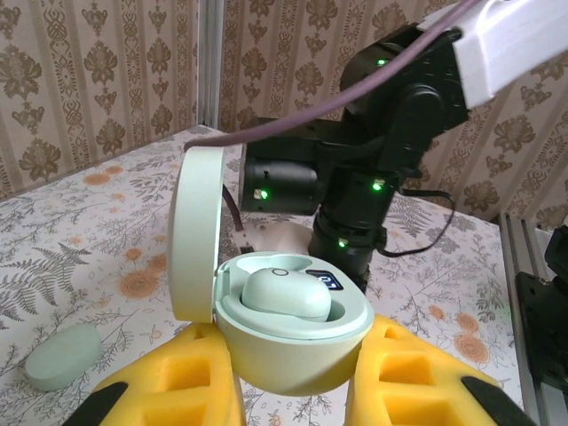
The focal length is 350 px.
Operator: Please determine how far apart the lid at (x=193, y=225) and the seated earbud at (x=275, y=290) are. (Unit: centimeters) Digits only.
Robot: 2.4
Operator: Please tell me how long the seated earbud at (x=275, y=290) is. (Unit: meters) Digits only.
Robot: 0.021
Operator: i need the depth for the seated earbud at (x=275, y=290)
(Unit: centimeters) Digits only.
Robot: 8.1
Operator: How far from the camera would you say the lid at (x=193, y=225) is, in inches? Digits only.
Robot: 3.1
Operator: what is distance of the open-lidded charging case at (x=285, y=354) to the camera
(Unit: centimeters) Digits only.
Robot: 7.3
